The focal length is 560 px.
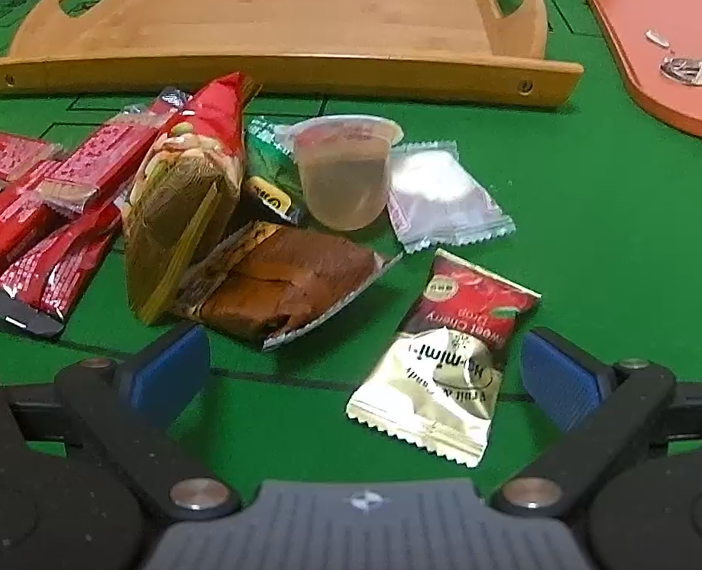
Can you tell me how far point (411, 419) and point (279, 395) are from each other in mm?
41

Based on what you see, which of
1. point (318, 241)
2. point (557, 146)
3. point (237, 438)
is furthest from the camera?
point (557, 146)

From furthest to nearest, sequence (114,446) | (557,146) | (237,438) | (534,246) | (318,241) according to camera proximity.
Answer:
(557,146)
(534,246)
(318,241)
(237,438)
(114,446)

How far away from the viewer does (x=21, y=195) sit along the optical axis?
0.707 ft

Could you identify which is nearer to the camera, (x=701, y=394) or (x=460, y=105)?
(x=701, y=394)

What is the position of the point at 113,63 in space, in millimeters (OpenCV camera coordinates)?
(-139, -123, 291)

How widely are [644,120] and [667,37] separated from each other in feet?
0.500

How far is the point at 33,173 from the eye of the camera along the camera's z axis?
0.225 meters

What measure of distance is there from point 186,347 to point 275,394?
0.054 m

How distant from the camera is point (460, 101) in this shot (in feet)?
0.965

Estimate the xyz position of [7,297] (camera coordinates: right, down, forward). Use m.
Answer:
(-0.128, 0.009, 0.186)

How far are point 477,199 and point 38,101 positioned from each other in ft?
0.917

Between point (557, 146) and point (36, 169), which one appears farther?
point (557, 146)

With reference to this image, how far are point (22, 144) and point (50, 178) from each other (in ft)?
0.232

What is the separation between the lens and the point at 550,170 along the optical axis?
0.252 meters

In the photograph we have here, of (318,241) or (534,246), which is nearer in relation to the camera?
(318,241)

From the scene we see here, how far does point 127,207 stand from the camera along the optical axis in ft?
0.597

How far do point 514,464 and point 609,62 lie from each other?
0.307 meters

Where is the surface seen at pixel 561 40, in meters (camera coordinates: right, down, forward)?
(0.155, -0.175, 0.368)

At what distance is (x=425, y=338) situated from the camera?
0.566 feet

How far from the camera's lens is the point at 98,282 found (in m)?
0.203

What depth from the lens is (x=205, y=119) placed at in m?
0.191

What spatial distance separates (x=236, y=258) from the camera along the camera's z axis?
19.7 centimetres
